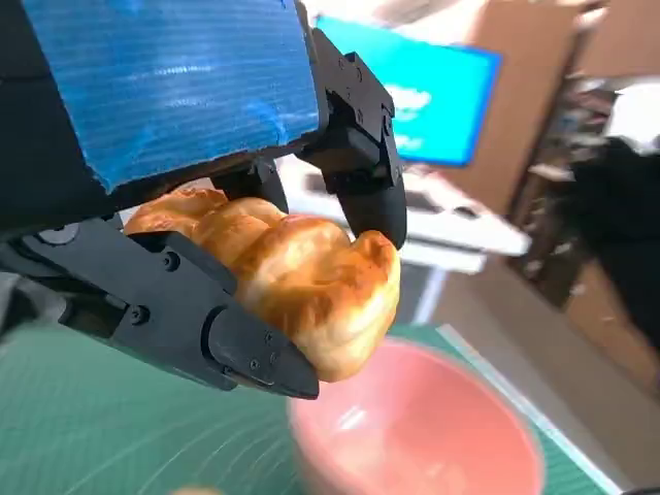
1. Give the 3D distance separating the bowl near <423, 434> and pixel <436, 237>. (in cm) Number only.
79.7
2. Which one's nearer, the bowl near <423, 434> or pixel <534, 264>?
bowl near <423, 434>
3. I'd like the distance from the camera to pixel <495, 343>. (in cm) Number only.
208.7
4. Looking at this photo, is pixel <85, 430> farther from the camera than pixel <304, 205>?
No
